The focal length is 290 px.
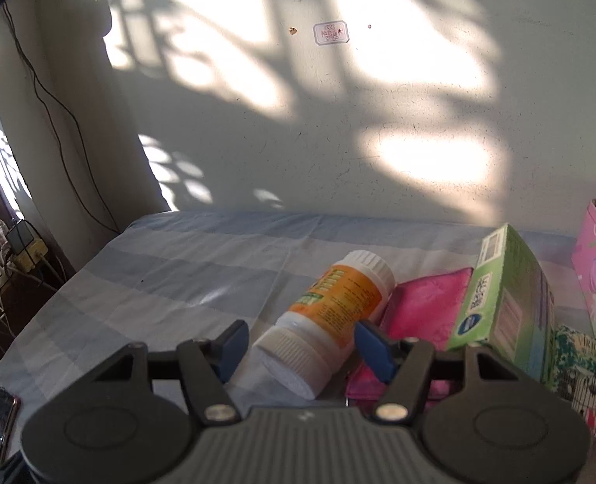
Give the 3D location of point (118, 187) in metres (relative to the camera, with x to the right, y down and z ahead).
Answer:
(-0.359, -0.113, 0.495)

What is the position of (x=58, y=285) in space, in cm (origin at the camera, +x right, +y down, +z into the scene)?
(-50.4, 8.1, 45.1)

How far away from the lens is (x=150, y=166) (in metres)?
0.429

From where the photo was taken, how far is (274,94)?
0.958 feet

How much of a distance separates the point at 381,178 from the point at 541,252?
0.644 ft

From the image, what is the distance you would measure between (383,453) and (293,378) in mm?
119

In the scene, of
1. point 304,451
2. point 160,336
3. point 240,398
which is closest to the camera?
point 304,451

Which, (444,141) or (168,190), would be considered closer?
(444,141)

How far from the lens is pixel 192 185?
42.3 cm

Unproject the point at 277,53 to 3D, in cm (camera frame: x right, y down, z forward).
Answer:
(-2.3, -19.9, 25.9)

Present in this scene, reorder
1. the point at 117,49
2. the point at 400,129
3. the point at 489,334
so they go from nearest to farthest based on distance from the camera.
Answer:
the point at 489,334 → the point at 400,129 → the point at 117,49

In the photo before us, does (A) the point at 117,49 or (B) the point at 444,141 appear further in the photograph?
(A) the point at 117,49

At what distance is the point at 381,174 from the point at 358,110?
0.250 feet

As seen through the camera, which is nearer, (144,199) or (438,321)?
(438,321)

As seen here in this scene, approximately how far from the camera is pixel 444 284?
166 mm

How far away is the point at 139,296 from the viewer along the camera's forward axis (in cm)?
29.3

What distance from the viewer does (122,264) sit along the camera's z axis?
361mm

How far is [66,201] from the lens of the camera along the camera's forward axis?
0.471 meters

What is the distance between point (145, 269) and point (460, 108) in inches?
15.86

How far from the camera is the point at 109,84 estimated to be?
34.8 cm

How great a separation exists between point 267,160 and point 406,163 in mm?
166

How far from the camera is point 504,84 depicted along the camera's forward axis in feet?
0.627

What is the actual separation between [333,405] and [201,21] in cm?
39.6
